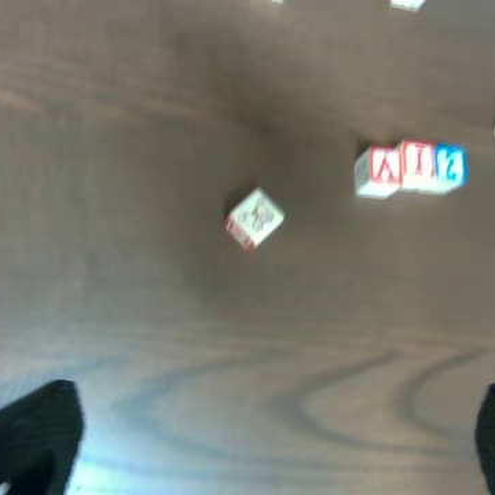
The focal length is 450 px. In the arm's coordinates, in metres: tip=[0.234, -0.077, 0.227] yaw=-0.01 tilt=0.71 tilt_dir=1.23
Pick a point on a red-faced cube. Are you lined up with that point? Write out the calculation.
Red-faced cube: pixel (377, 165)
Spot straight below the gripper: (184, 361)
Gap right in the image ≈ 0.142 m
Gap up in the image ≈ 0.152 m
Image right, in the arm's axes = (cos(yaw), sin(yaw)) = (cos(-0.01), sin(-0.01)) = (1.000, -0.010)
Image up, in the arm's axes = (-sin(yaw), cos(yaw)) = (0.010, 1.000)
Move = gap right × image right + gap up × image up = 0.142 × (1.000, -0.010) + 0.152 × (0.010, 1.000) = (0.144, 0.151) m
Target = tip + move = (0.234, -0.077) + (0.144, 0.151) = (0.378, 0.074) m
Distance to move = √(0.144² + 0.151²) = 0.209 m
Lined up (within 0.02 m)? 0.209 ≥ 0.02, so no
